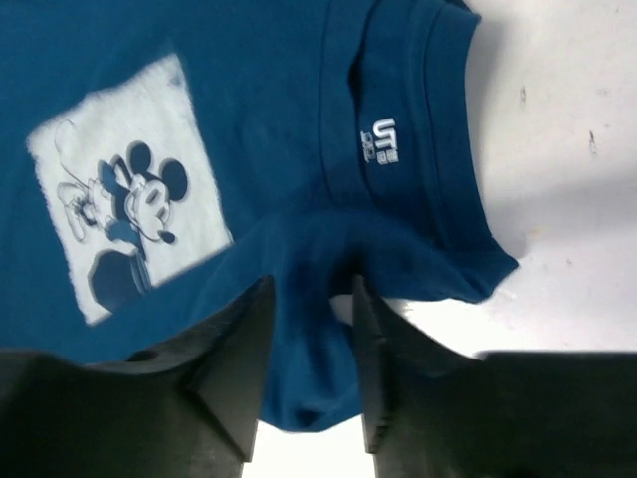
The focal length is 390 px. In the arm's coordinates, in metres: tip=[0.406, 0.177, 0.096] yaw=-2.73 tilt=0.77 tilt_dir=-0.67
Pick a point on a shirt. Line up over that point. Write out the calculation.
Shirt: at (250, 90)
Where the gripper would land: (365, 250)
Error right in the image: about -0.078 m
Error up in the image: about 0.085 m
Image right, in the arm's axes = (cos(yaw), sin(yaw)) = (cos(-2.73), sin(-2.73)) = (-0.916, -0.400)
Image up, in the arm's axes = (-sin(yaw), cos(yaw)) = (0.400, -0.916)
Move = error right * image right + error up * image up = -0.078 * (-0.916, -0.400) + 0.085 * (0.400, -0.916) = (0.105, -0.047) m
Goal = tip + move = (0.406, 0.177) + (0.105, -0.047) = (0.511, 0.130) m
Length of the move = sqrt(0.105^2 + (-0.047)^2) = 0.115 m
Lined up to begin with (within 0.02 m)? 0.115 >= 0.02, so no
